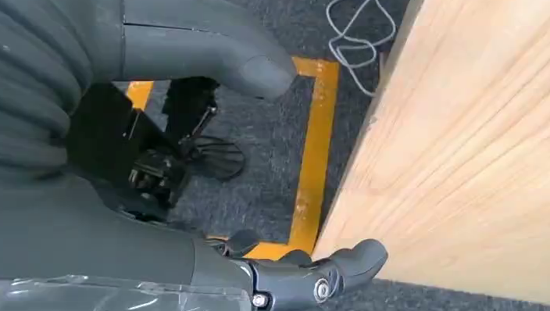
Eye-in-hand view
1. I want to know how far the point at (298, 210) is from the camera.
0.794 meters.
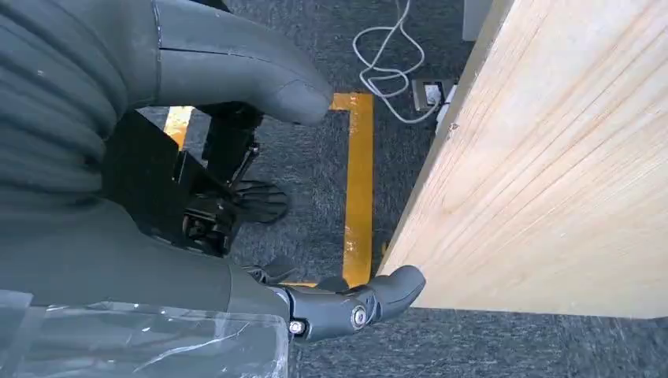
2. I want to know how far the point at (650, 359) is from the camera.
0.675 meters.
